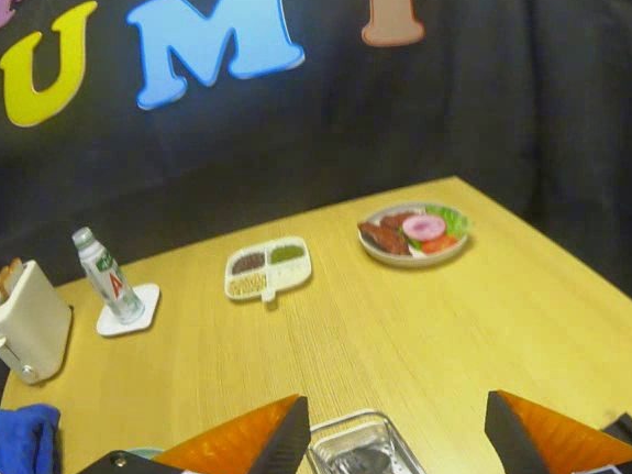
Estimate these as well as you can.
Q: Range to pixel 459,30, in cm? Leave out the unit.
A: 64.9
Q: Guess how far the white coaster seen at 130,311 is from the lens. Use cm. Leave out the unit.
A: 60.0
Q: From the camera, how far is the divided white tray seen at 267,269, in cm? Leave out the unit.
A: 65.3
